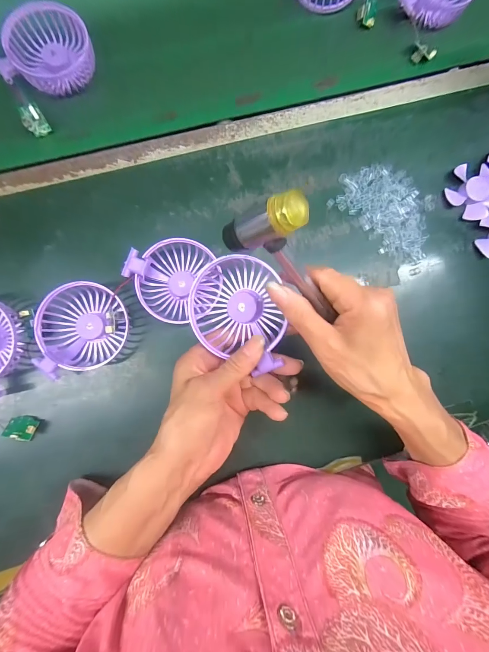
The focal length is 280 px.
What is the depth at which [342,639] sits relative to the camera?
167 millimetres

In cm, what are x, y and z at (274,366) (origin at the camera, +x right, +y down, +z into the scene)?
(2.6, 3.5, 24.4)

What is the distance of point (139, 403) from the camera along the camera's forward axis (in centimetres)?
32.6

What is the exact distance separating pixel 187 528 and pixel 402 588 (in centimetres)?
16.8

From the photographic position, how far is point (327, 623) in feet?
0.571

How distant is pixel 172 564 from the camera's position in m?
0.220

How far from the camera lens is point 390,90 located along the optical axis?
0.367 meters

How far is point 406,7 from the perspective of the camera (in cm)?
36.2

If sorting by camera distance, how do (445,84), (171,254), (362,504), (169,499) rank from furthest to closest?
(445,84), (171,254), (362,504), (169,499)

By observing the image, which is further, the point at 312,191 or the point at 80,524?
the point at 312,191

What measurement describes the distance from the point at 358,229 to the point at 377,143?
11.6 cm

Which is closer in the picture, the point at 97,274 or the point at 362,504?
the point at 362,504

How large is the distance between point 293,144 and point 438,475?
0.376 meters

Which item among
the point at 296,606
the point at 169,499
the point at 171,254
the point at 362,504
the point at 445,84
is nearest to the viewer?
the point at 296,606

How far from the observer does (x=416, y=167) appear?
0.359 meters

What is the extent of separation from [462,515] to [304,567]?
0.152 metres

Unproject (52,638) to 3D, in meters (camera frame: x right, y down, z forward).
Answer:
(-0.145, 0.237, 0.215)

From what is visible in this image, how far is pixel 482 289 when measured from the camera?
0.368 meters

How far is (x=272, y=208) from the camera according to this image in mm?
168

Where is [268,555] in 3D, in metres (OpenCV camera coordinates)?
(0.018, 0.171, 0.212)

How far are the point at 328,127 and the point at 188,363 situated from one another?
0.336m

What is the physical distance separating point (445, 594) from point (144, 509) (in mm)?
213

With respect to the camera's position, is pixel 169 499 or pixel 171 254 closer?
pixel 169 499
